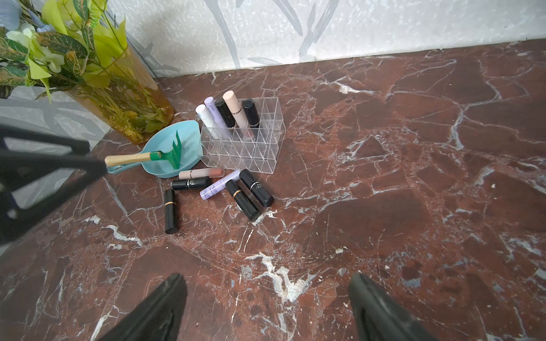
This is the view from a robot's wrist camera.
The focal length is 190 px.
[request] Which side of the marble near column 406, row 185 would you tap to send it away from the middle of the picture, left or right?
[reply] left
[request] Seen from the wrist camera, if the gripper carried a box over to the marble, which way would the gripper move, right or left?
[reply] right
